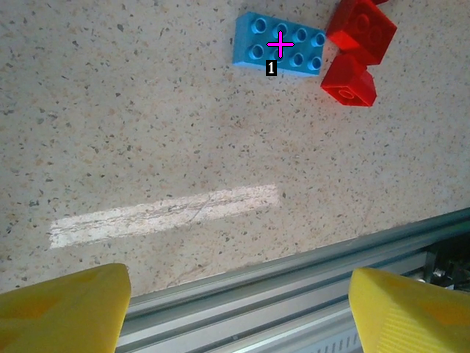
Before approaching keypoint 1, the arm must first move 3 centimeters to the right and 6 centimeters up.
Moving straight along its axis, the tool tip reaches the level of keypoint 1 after 15 centimeters.
